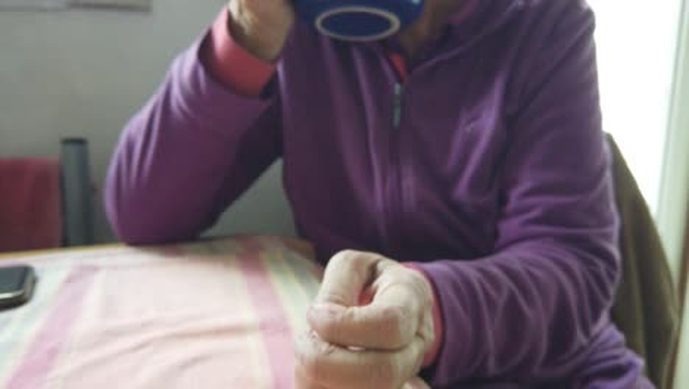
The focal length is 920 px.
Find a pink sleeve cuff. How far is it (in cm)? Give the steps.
Position in the image: (436, 320)
Endpoints: (424, 271), (435, 361)
Apparent size = sqrt((435 - 424)^2 + (361 - 271)^2) = 91 px
Actual size: about 8.4 cm
Distance = focal length * actual size / apparent size = 920 * 8.4 / 91 = 84.9 cm
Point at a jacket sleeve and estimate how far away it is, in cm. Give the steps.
Position in the image: (189, 155)
Endpoints: (119, 237), (240, 95)
Apparent size = sqrt((240 - 119)^2 + (237 - 95)^2) = 187 px
Actual size: about 22.3 cm
Distance = focal length * actual size / apparent size = 920 * 22.3 / 187 = 109.7 cm
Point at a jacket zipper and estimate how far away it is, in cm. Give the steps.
Position in the image: (395, 171)
Endpoints: (393, 254), (398, 83)
Apparent size = sqrt((398 - 393)^2 + (254 - 83)^2) = 171 px
Actual size: about 19.6 cm
Distance = focal length * actual size / apparent size = 920 * 19.6 / 171 = 105.5 cm
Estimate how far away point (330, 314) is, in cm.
75.3
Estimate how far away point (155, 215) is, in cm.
111.1
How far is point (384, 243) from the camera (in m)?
1.078
